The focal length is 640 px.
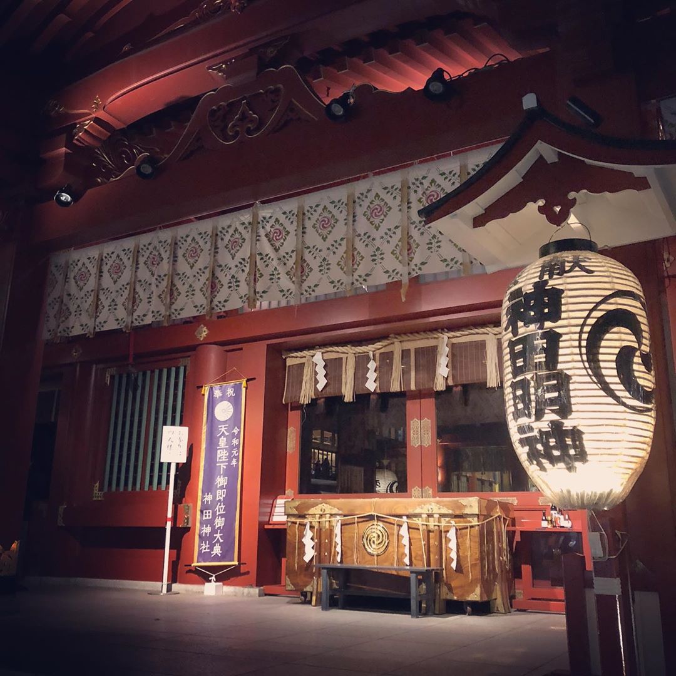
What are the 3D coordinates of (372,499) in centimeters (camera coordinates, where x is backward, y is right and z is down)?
(-652, 36, 165)

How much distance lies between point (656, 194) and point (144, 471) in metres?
7.16

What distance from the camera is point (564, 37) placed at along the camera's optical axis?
12.2 feet

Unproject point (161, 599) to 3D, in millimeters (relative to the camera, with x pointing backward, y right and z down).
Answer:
(-6613, -1833, 2716)

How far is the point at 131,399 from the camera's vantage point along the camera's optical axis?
8.91 m

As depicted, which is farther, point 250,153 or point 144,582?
point 144,582

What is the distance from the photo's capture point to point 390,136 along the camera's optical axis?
14.8 ft

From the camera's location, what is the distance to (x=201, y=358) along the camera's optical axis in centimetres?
827

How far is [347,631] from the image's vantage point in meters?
4.52

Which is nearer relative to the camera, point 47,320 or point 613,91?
point 613,91

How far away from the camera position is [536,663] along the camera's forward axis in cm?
346

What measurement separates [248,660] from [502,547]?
331cm

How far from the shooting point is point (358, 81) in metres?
6.20

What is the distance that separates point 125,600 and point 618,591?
515 centimetres

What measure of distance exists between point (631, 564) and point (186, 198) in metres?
4.11

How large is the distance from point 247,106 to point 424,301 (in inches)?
111

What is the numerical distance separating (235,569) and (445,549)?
9.22 ft

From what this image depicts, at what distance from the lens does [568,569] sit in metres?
3.22

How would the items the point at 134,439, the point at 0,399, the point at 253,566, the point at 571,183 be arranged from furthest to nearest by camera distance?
the point at 134,439 > the point at 253,566 > the point at 0,399 > the point at 571,183

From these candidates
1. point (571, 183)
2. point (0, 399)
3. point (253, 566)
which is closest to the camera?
point (571, 183)

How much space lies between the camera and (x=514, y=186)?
10.9 feet

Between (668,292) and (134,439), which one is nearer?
(668,292)

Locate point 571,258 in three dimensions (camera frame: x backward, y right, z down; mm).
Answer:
(-3059, 1118, -383)
